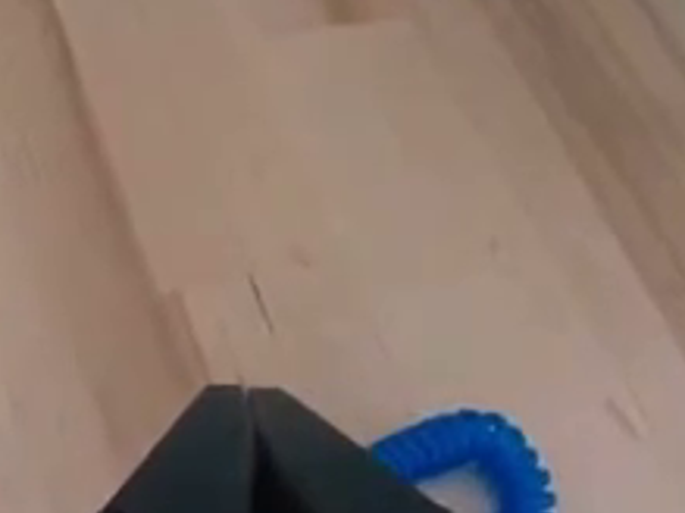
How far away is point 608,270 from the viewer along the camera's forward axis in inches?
9.85

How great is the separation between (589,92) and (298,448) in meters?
0.212

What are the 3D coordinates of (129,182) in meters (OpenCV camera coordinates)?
(-0.048, -0.017, 0.225)

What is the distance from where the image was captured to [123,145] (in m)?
0.230

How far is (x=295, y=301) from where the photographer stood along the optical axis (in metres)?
0.221

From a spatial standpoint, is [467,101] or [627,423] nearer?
[627,423]

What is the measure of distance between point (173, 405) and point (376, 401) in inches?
1.67

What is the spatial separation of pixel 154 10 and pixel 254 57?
2.8 centimetres

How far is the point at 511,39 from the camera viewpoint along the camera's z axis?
0.283m

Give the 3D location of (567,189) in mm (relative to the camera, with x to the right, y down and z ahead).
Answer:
(53, -16, 260)

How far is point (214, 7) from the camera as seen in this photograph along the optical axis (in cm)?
26.0

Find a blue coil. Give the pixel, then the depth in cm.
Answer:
[470, 480], 20.9 cm

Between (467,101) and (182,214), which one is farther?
(467,101)

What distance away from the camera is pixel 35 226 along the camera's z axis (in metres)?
0.212

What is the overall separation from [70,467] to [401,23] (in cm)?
15.1

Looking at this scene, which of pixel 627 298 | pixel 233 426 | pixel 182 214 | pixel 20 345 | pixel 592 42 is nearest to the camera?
pixel 233 426

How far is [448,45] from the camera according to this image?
0.276 m

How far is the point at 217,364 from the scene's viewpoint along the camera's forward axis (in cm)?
20.8
